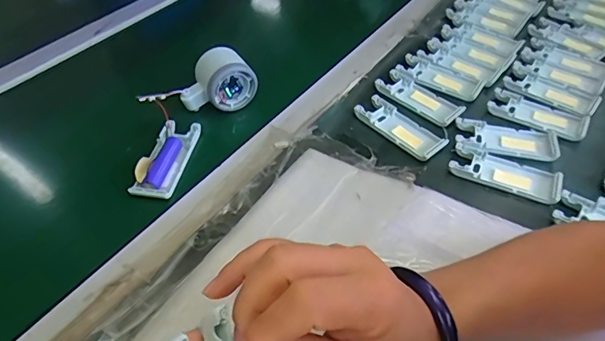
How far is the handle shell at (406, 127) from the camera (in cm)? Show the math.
Opposite edges: (359, 104), (438, 151)
True size ~ 10.3 cm
Size in pixels = sqrt((438 - 359)**2 + (151 - 104)**2) = 92 px
Focal length ~ 450 px
Distance from the camera = focal length * true size / size in pixels = 450 * 10.3 / 92 = 50.4 cm
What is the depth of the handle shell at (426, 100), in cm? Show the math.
Opposite edges: (376, 79), (456, 117)
True size ~ 10.5 cm
Size in pixels = sqrt((456 - 376)**2 + (117 - 79)**2) = 89 px
Distance from the camera = focal length * true size / size in pixels = 450 * 10.5 / 89 = 53.1 cm
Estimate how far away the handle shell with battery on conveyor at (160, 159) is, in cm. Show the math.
Opposite edges: (173, 120), (137, 195)
True size ~ 8.7 cm
Size in pixels = sqrt((173 - 137)**2 + (195 - 120)**2) = 83 px
Distance from the camera = focal length * true size / size in pixels = 450 * 8.7 / 83 = 47.2 cm
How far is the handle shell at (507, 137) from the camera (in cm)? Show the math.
Opposite edges: (455, 137), (560, 155)
True size ~ 11.6 cm
Size in pixels = sqrt((560 - 455)**2 + (155 - 137)**2) = 107 px
Distance from the camera = focal length * true size / size in pixels = 450 * 11.6 / 107 = 48.8 cm
